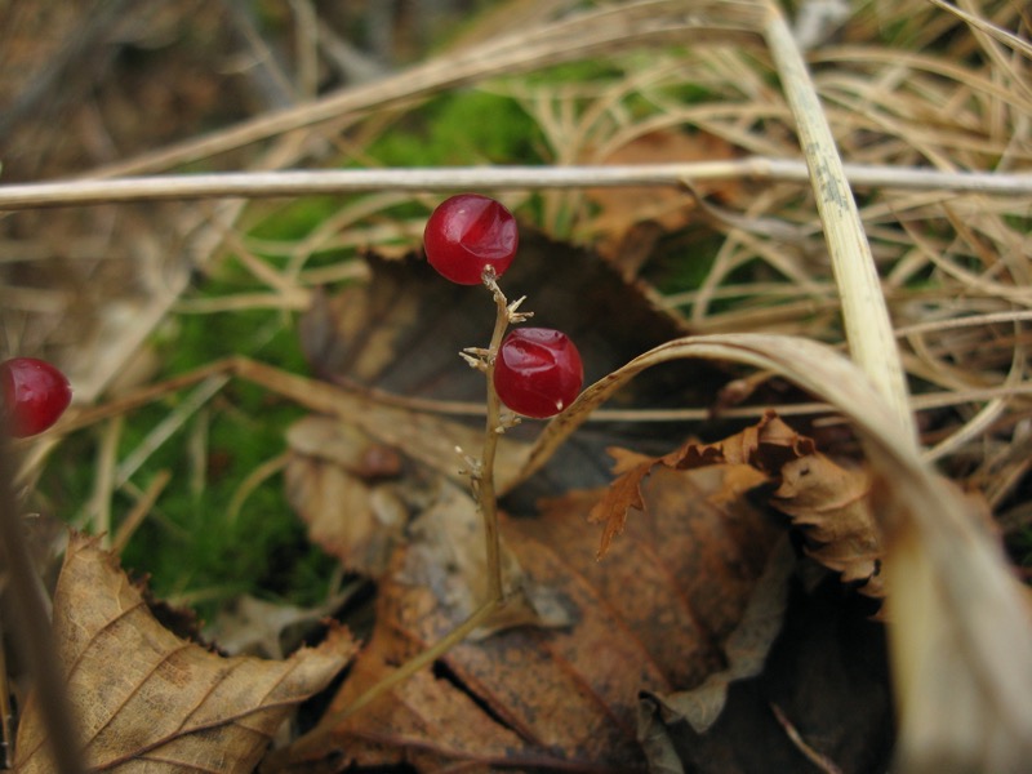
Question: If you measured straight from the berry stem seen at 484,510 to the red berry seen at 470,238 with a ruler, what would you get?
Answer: Estimated: 0.019 metres.

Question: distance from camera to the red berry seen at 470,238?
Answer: Depth: 0.075 metres.

